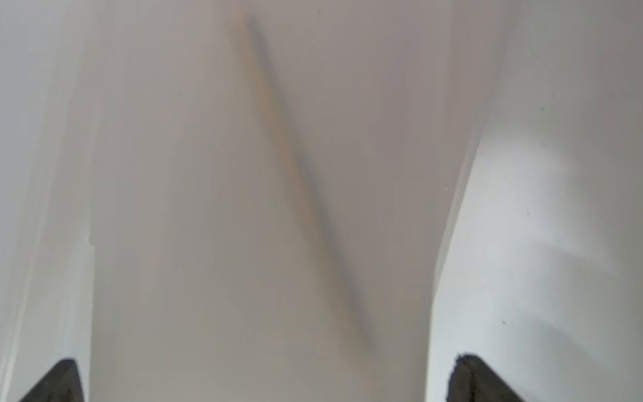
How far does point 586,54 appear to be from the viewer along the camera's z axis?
0.496 feet

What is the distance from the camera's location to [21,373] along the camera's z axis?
0.153m

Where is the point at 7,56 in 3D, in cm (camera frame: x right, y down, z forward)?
(-9.6, -4.0, 12.7)

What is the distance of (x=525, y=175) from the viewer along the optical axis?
0.531ft

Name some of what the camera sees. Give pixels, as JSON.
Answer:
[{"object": "frosted pencil case", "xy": [262, 144]}]

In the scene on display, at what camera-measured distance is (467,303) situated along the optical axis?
173mm

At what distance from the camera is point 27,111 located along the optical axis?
0.430 ft

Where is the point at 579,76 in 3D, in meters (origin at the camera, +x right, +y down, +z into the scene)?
(0.081, -0.038, 0.153)

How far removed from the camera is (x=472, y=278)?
171mm

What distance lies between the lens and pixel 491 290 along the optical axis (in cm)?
17.1

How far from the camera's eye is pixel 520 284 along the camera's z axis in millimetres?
169
